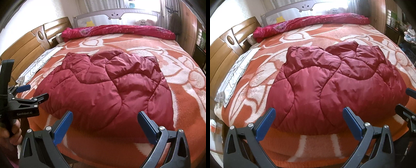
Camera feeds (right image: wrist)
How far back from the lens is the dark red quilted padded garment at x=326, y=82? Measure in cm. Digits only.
18.0

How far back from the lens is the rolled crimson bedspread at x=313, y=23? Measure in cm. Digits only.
80.2

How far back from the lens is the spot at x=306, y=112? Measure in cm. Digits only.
14.8

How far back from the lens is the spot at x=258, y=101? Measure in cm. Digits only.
30.4

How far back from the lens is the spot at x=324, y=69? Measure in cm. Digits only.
21.2

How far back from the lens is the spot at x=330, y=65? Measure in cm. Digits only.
21.0

